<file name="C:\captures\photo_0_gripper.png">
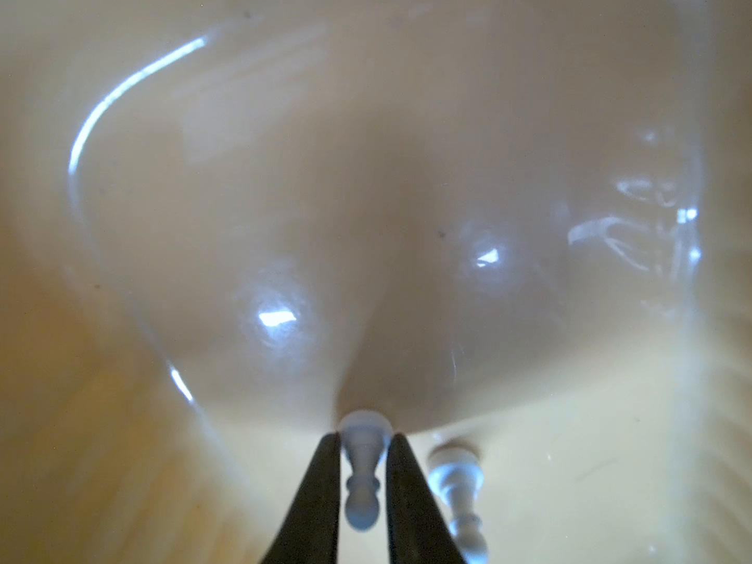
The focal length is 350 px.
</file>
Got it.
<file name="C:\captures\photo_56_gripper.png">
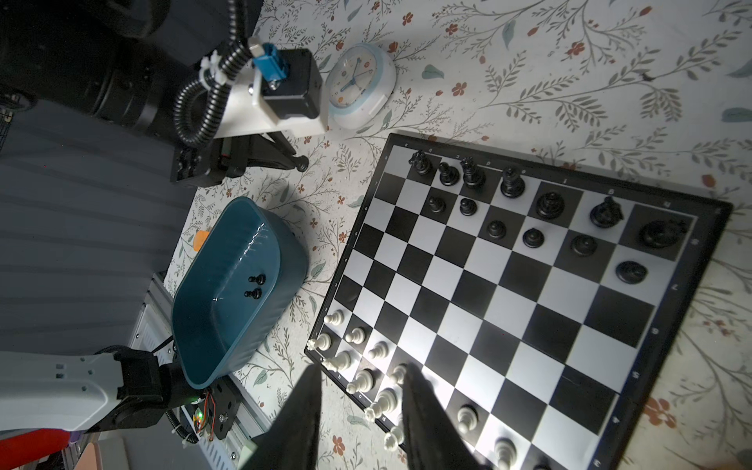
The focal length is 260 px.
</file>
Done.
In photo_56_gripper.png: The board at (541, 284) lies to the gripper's right.
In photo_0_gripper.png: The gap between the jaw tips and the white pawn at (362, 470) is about 0.9 cm.
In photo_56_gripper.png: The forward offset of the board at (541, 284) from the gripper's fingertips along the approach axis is 11.5 cm.
